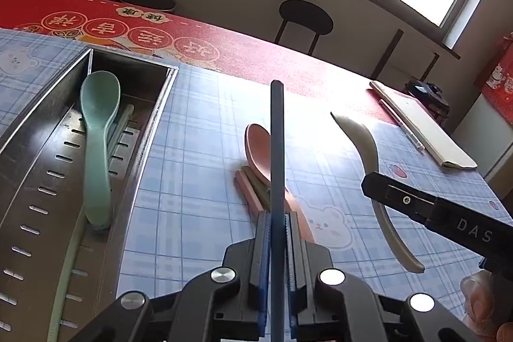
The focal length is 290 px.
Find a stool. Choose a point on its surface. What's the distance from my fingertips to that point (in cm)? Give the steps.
Where the fingertips would meet: pixel (275, 220), depth ≈ 13.1 cm
Stool: pixel (305, 17), depth ≈ 117.2 cm
Ahead = object depth - fingertip depth = 117.2 - 13.1 = 104.1 cm
Right of the fingertips ≈ 12.9 cm
Down from the fingertips ≈ -57.2 cm
Straight-line distance = √(ahead² + right² + down²) = √(104.1² + 12.9² + (-57.2)²) = 119.5 cm
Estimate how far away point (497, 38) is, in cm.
147.8
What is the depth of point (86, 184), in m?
0.145
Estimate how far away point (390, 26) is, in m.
1.358
